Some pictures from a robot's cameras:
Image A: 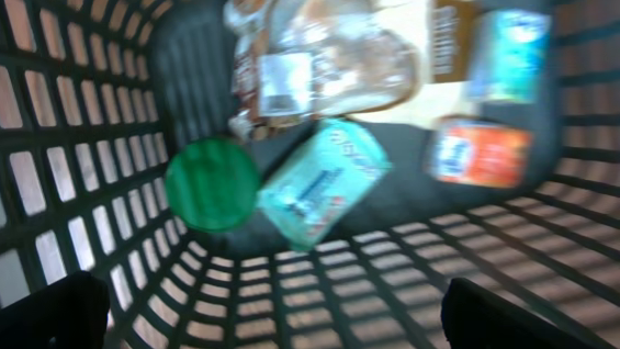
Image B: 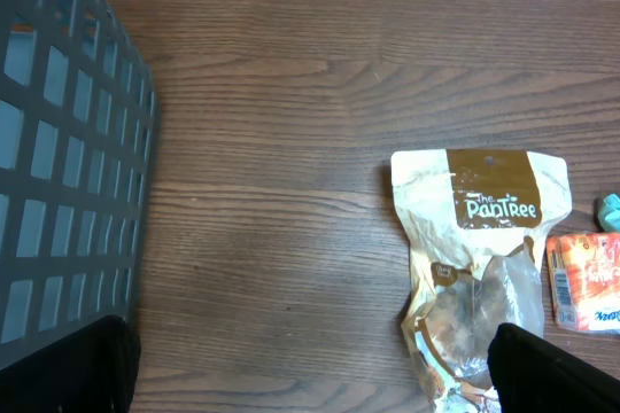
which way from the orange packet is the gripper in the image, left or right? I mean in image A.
left

